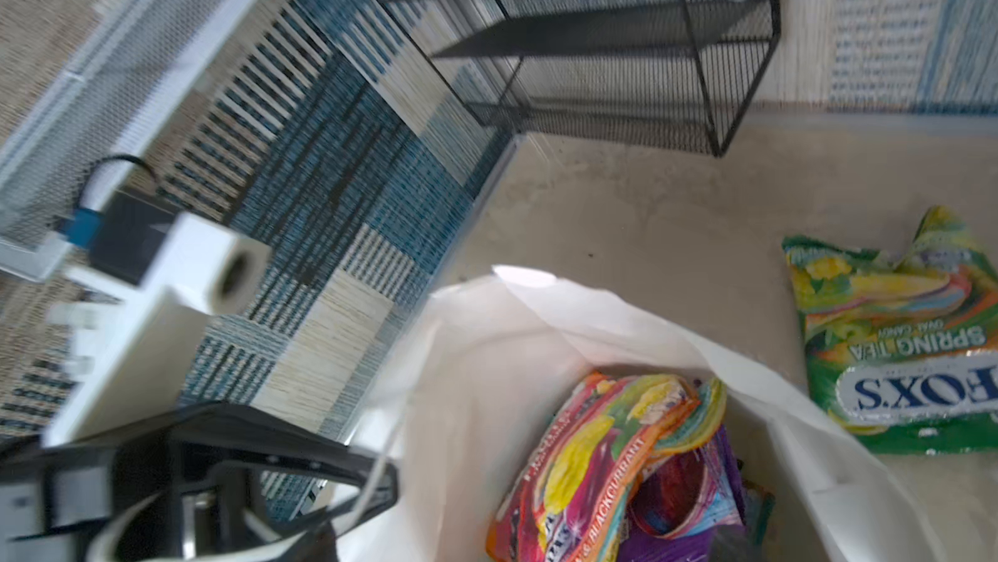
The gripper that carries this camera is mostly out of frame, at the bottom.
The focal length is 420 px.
How distant is the green packet at (928, 346) from the gripper fingertips?
32.9 centimetres away.

How distant is the orange-pink packet at (589, 464) from the gripper fingertips?
10.0 centimetres away.

